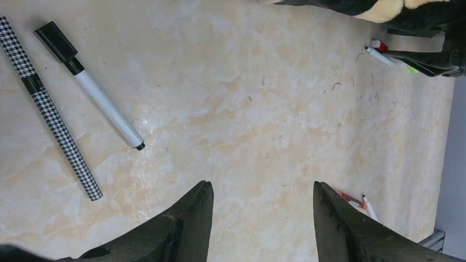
Which gripper side, left or right, should face away from the checked pen near (47,109) for a sideways push, as the camera sees it?
right
If the goal is to get the black-capped pen near (90,85) nearer the photo's vertical midline, should I tap its left or right side?
left
